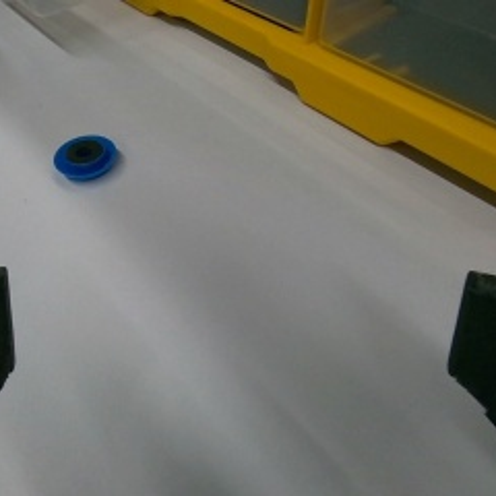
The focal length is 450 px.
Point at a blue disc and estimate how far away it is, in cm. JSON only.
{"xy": [87, 153], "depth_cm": 21.2}
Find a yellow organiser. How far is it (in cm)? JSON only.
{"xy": [482, 81], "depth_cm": 17.6}
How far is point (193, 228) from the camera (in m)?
0.186
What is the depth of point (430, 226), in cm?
17.9
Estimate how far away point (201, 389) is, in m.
0.143
